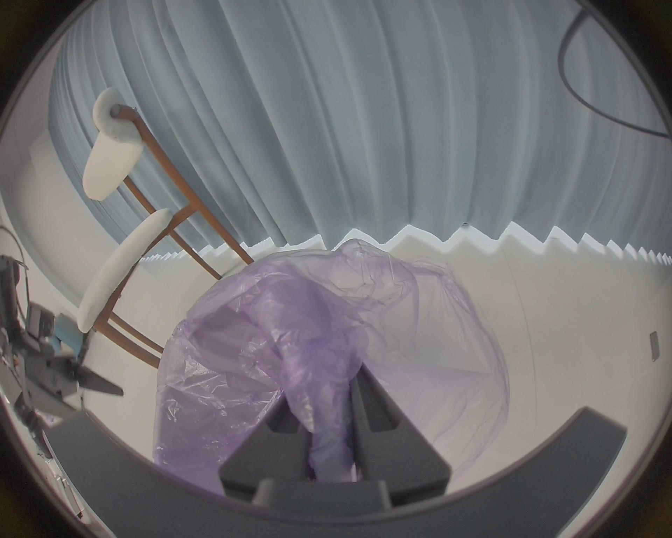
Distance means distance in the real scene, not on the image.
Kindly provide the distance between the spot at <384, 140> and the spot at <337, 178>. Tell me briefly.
My estimate is 18 cm.
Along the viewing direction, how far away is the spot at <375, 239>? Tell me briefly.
Looks like 63 cm.
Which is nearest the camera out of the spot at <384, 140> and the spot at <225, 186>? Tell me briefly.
That's the spot at <384, 140>.
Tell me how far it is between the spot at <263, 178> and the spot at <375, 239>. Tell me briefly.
Just about 43 cm.
